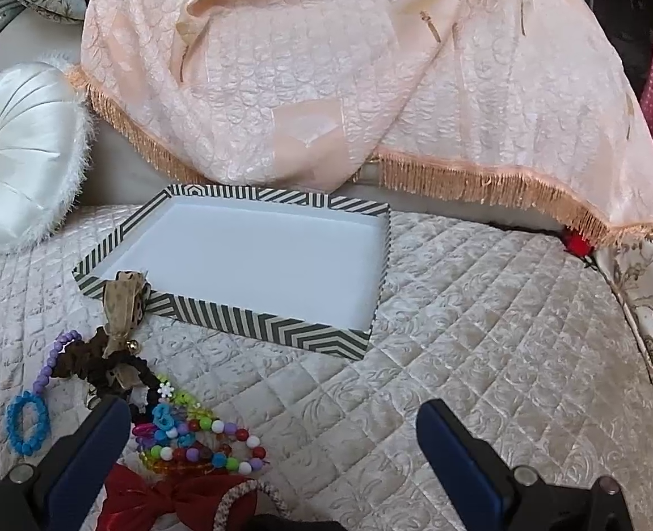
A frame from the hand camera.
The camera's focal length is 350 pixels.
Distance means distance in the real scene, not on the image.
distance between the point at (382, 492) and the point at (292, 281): 22.9 cm.
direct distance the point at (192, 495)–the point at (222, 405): 8.7 cm.
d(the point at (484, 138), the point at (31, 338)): 61.8 cm.
